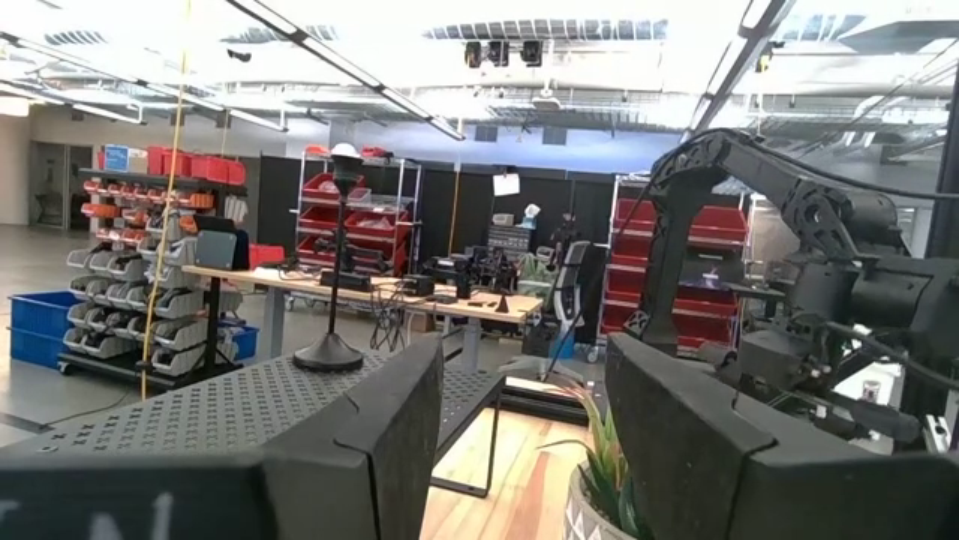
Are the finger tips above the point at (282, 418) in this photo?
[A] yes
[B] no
A
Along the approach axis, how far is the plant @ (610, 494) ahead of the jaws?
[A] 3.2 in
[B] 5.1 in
B
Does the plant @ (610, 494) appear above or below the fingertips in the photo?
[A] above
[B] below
B
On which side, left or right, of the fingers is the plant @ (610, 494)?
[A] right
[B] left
A
